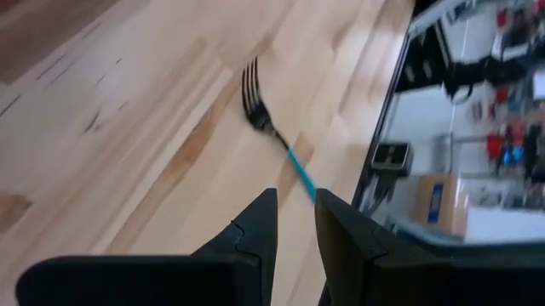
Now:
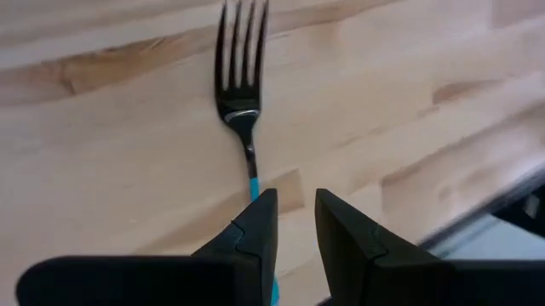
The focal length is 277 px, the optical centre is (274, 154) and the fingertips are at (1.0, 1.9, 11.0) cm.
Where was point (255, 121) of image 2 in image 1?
[271, 119]
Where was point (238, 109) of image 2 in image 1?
[261, 118]
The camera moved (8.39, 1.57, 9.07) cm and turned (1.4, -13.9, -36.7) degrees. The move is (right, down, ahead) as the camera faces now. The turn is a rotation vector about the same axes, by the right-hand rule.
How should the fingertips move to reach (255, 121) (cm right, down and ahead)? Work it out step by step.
Match in image 1: (271, 119)
Lens distortion: small
With the camera's turn undone = (271, 119) rotated by (-1.4, 13.9, 36.7) degrees = (355, 151)
Shift in x = 355 - 255 = 100 px
Pixels from centre = 355 - 274 = 81 px
Depth = (focal length × move right - pixels from centre × move ahead) / shift = (277 × 8.39 - 81 × 9.07) / 100 = (2324.03 - 734.67) / 100 = 1589.36 / 100 = 15.9 cm
Right of the camera = (x - centre x) × depth / focal length = (255 - 274) × 15.9 / 277 = -1.1 cm
Down from the camera = (y - centre y) × depth / focal length = (121 - 154) × 15.9 / 277 = -1.9 cm
Offset = (right, down, depth) - fingertips = (-1.1, -1.9, 15.9) - (1.0, 1.9, 11.0) = (-2.1, -3.8, 4.9) cm
Would closing now pinch that exact spot? no
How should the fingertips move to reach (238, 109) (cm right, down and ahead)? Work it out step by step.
Match in image 1: (261, 118)
Lens distortion: small
With the camera's turn undone = (261, 118) rotated by (-1.4, 13.9, 36.7) degrees = (347, 144)
Shift in x = 347 - 238 = 109 px
Pixels from centre = 347 - 274 = 73 px
Depth = (focal length × move right - pixels from centre × move ahead) / shift = (277 × 8.39 - 73 × 9.07) / 109 = (2324.03 - 662.11) / 109 = 1661.92 / 109 = 15.2 cm
Right of the camera = (x - centre x) × depth / focal length = (238 - 274) × 15.2 / 277 = -2.0 cm
Down from the camera = (y - centre y) × depth / focal length = (109 - 154) × 15.2 / 277 = -2.5 cm
Offset = (right, down, depth) - fingertips = (-2.0, -2.5, 15.2) - (1.0, 1.9, 11.0) = (-3.0, -4.4, 4.2) cm
Would closing now pinch that exact spot? no
